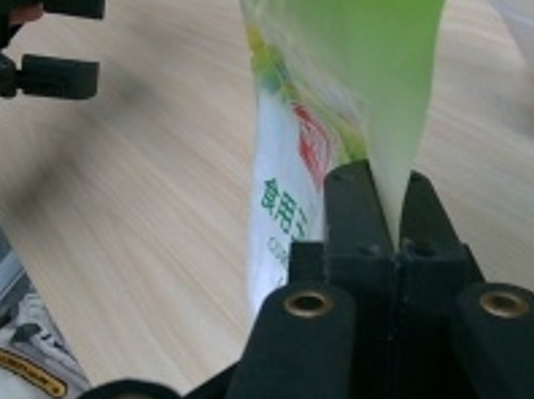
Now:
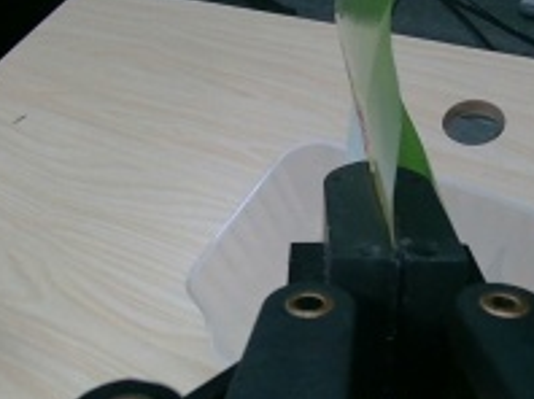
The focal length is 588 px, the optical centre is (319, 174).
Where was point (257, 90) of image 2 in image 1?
out of view
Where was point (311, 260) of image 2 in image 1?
on the gripper
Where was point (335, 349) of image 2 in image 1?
on the gripper
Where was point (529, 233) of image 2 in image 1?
out of view
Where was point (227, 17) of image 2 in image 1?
out of view
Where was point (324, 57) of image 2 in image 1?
out of view
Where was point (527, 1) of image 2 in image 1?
out of view
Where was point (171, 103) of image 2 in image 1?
out of view
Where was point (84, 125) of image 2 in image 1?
out of view
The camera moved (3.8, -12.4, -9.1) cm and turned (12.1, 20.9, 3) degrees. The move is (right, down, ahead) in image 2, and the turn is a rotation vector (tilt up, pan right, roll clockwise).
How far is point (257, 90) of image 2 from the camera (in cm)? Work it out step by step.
In image 1: out of view, so can't triangulate
Depth ≈ 56.2 cm
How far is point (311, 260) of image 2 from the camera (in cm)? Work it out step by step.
In image 1: it moves with the camera, so can't triangulate
Depth ≈ 9.5 cm
